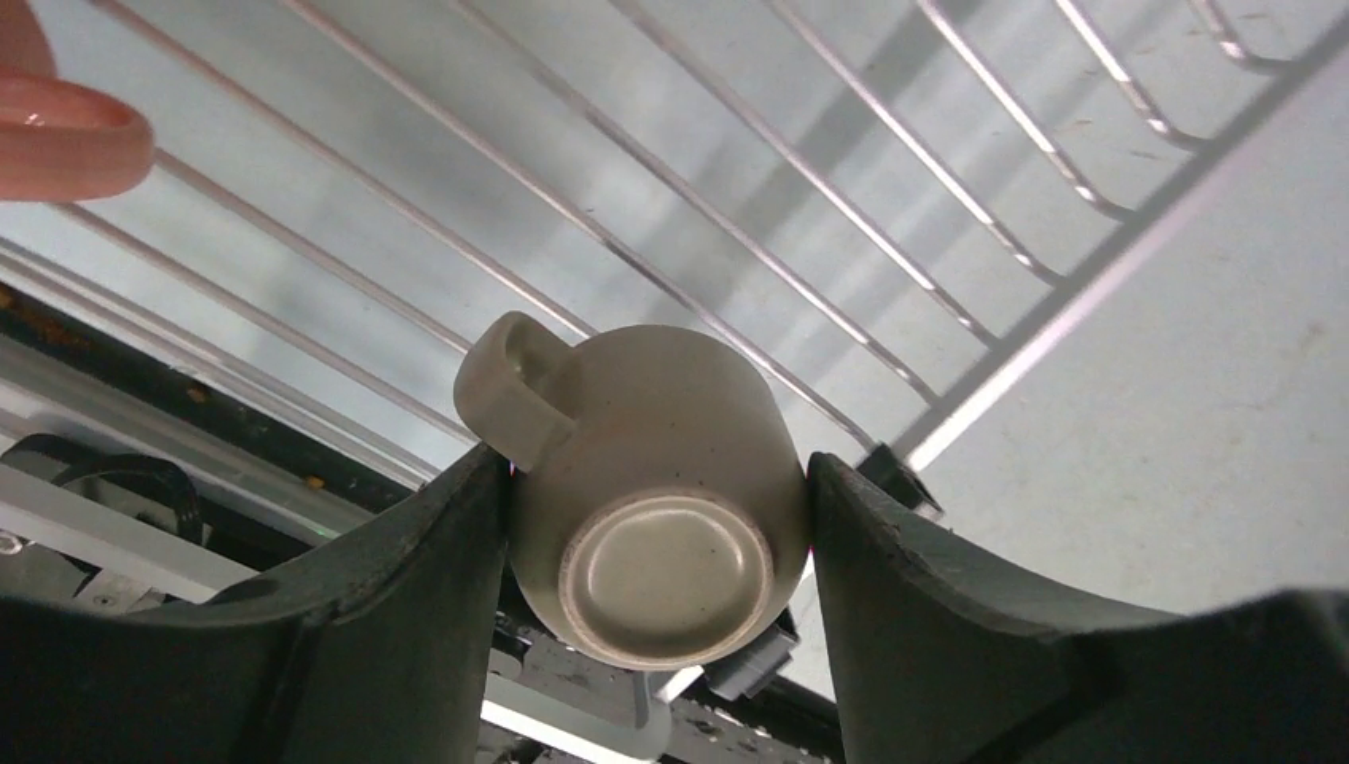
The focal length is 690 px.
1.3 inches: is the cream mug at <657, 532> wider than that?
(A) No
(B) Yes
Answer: (B)
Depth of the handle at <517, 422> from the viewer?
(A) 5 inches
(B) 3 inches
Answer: (A)
